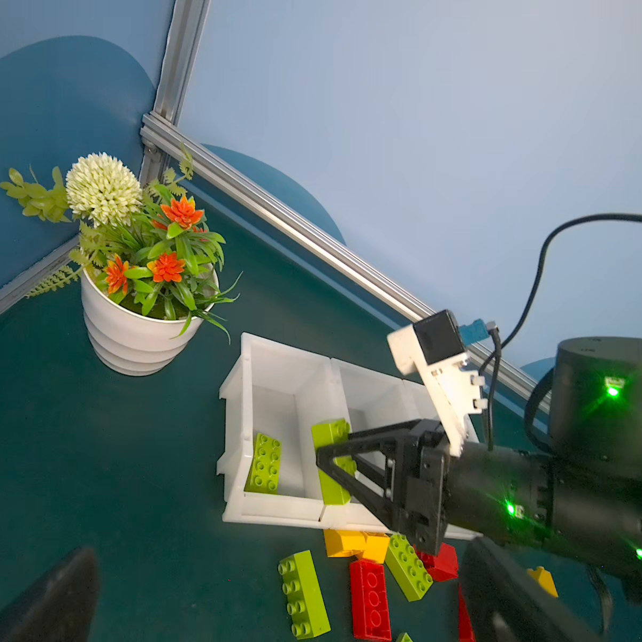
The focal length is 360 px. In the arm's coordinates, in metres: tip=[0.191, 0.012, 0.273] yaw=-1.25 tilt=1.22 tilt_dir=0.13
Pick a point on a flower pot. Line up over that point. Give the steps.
Flower pot: pixel (137, 344)
Where the gripper would land: below the picture
Gap right in the picture ≈ -0.042 m
Gap up in the picture ≈ 0.207 m
Picture right, in the arm's axes = (cos(yaw), sin(yaw)) = (cos(-1.25), sin(-1.25)) = (0.315, -0.949)
Picture up, in the arm's axes = (-sin(yaw), cos(yaw)) = (0.949, 0.315)
Move = gap right × picture right + gap up × picture up = -0.042 × (0.315, -0.949) + 0.207 × (0.949, 0.315) = (0.183, 0.105) m
New position = tip + move = (0.191, 0.012) + (0.183, 0.105) = (0.374, 0.117) m
Distance to move = √(0.183² + 0.105²) = 0.211 m
Lined up already (within 0.02 m)? 0.211 ≥ 0.02, so no
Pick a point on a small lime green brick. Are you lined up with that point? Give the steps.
Small lime green brick: pixel (301, 589)
Where the gripper would land: below the picture
Gap right in the picture ≈ 0.154 m
Gap up in the picture ≈ 0.037 m
Picture right, in the arm's axes = (cos(yaw), sin(yaw)) = (cos(-1.25), sin(-1.25)) = (0.315, -0.949)
Picture up, in the arm's axes = (-sin(yaw), cos(yaw)) = (0.949, 0.315)
Move = gap right × picture right + gap up × picture up = 0.154 × (0.315, -0.949) + 0.037 × (0.949, 0.315) = (0.084, -0.134) m
New position = tip + move = (0.191, 0.012) + (0.084, -0.134) = (0.275, -0.122) m
Distance to move = √(0.084² + (-0.134)²) = 0.158 m
Lined up (within 0.02 m)? 0.158 ≥ 0.02, so no
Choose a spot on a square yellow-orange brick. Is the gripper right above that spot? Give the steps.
Square yellow-orange brick: pixel (344, 542)
Where the gripper would land: below the picture
Gap right in the picture ≈ 0.206 m
Gap up in the picture ≈ 0.079 m
Picture right, in the arm's axes = (cos(yaw), sin(yaw)) = (cos(-1.25), sin(-1.25)) = (0.315, -0.949)
Picture up, in the arm's axes = (-sin(yaw), cos(yaw)) = (0.949, 0.315)
Move = gap right × picture right + gap up × picture up = 0.206 × (0.315, -0.949) + 0.079 × (0.949, 0.315) = (0.140, -0.171) m
New position = tip + move = (0.191, 0.012) + (0.140, -0.171) = (0.331, -0.159) m
Distance to move = √(0.140² + (-0.171)²) = 0.221 m
Lined up (within 0.02 m)? 0.221 ≥ 0.02, so no
